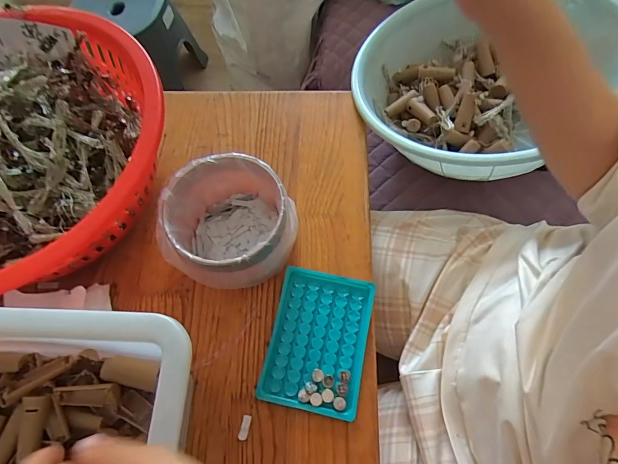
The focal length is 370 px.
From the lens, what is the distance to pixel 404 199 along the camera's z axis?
0.548 m

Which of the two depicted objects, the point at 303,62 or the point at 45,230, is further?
the point at 303,62

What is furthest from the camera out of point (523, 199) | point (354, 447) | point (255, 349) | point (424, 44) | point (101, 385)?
point (424, 44)

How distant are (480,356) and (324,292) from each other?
15.8cm

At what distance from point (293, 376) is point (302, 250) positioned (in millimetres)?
131

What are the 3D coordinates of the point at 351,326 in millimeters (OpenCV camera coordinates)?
(43, 96, 376)

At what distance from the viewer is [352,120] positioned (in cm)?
48.0

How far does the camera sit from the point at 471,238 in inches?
16.97

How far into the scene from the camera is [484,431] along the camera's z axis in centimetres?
33.0

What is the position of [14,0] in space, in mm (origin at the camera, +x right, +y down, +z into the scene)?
(-1254, -982, 1576)

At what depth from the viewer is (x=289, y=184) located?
1.463ft

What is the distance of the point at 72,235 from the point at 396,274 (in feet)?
1.062

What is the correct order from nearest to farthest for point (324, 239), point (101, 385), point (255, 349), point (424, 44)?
point (101, 385) → point (255, 349) → point (324, 239) → point (424, 44)

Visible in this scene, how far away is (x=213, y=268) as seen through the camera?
33.2cm

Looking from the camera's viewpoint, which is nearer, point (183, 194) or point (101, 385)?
point (101, 385)

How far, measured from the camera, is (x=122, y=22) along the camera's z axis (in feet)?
3.312

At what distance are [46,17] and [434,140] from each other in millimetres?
480

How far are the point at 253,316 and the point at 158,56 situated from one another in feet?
3.330

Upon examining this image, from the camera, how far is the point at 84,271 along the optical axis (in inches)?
15.72

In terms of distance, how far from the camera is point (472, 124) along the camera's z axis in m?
0.490

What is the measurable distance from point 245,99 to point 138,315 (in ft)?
1.101

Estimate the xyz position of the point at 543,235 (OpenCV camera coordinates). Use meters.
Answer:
(0.247, 0.004, 0.390)

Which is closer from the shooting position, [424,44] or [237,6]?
[424,44]
